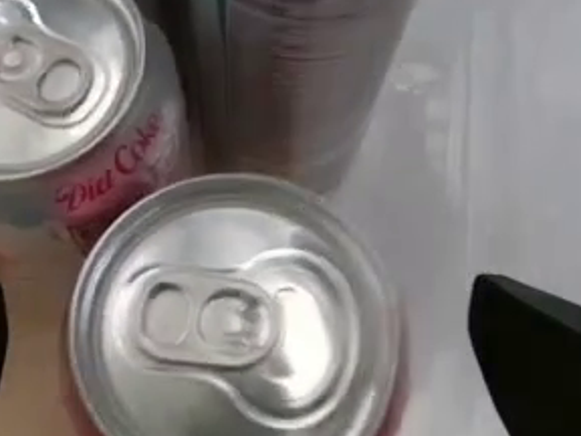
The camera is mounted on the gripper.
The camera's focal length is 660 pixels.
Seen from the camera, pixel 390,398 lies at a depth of one hundred twelve millimetres.
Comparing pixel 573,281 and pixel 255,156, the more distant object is pixel 573,281.
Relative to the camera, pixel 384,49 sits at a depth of one hundred sixty-three millimetres.
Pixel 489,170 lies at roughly three hundred fourteen millimetres from the camera.
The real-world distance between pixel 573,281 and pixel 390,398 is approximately two hundred ten millimetres.
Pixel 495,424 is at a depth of two hundred seventy-two millimetres.
